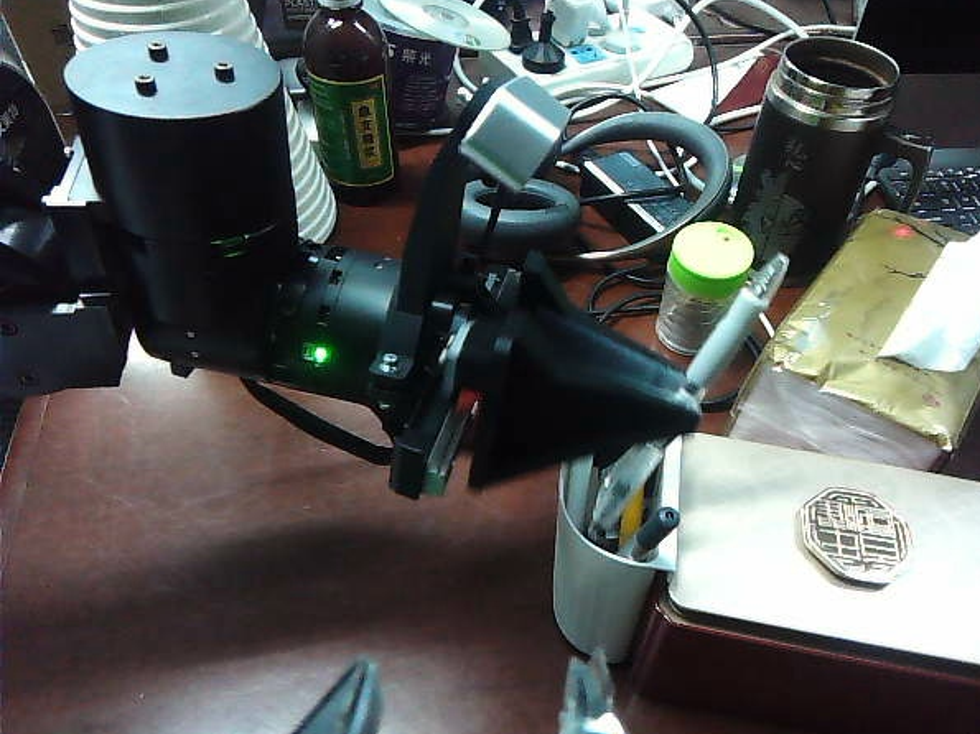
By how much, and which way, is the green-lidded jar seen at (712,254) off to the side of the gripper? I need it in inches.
Right: 4 in.
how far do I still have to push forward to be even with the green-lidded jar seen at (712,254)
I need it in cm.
About 38 cm.
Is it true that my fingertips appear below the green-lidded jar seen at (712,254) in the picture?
Yes.
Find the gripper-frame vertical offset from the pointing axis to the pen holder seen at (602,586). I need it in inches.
Down: 6 in.
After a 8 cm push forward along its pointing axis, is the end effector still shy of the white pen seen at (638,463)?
Yes.
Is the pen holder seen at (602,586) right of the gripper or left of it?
Right.
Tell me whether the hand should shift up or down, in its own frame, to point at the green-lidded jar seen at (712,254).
Down.
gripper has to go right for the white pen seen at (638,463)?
Yes.
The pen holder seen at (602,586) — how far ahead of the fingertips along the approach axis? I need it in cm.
About 17 cm.
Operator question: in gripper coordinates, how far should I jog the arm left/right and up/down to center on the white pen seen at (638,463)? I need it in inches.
Right: 2 in; down: 4 in.
